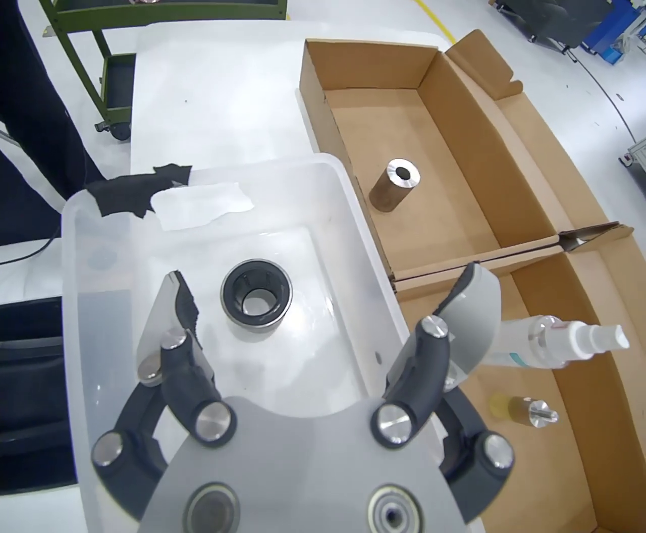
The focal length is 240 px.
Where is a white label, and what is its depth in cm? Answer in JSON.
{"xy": [203, 204], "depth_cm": 19.5}
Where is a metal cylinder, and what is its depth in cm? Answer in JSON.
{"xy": [394, 184], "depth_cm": 25.4}
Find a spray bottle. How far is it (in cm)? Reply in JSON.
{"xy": [555, 339], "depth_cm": 15.3}
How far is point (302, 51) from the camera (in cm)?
39.2
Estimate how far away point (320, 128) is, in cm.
29.4
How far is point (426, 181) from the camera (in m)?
0.323
